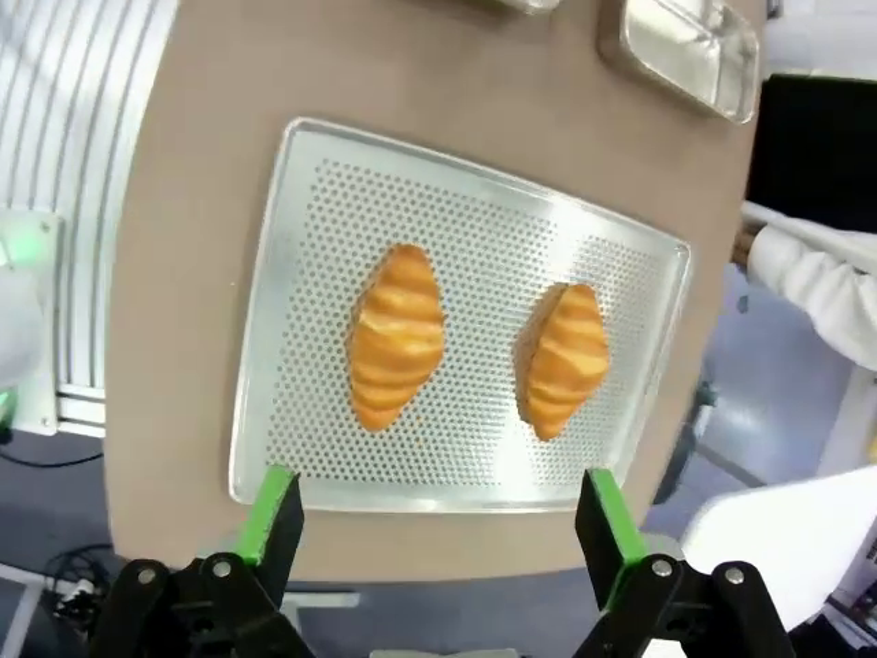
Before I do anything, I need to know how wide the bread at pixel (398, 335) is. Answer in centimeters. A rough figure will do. It's about 7 cm across.
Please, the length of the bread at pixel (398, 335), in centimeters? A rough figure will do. around 13 cm
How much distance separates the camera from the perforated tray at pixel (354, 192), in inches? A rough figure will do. 14 in from the camera.
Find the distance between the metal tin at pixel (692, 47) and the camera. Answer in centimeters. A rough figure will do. 42 cm from the camera.
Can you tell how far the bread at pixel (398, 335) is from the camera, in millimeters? It's roughly 352 mm from the lens.
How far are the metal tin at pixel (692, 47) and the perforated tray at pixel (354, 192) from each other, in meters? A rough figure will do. It comes to 0.39 m.
